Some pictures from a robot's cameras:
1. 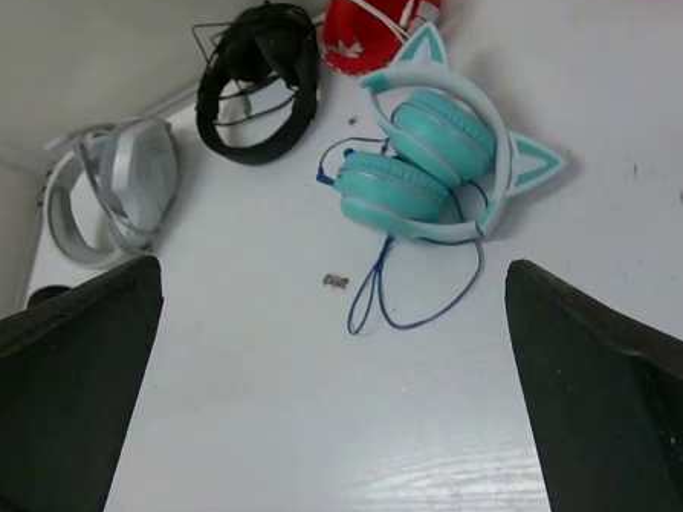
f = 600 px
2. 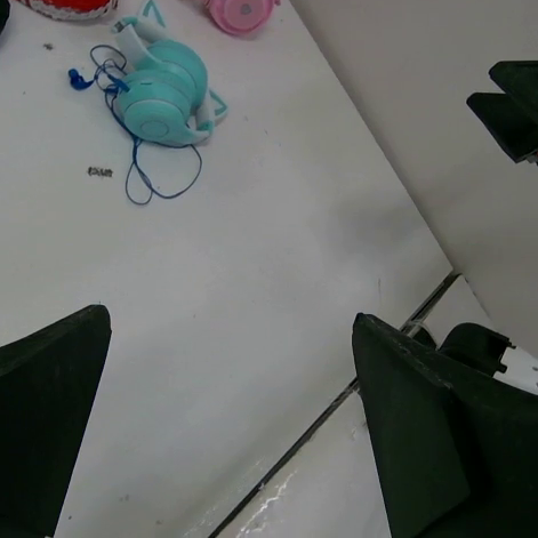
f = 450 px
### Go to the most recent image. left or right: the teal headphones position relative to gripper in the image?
left

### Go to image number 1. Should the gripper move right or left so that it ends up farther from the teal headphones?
left

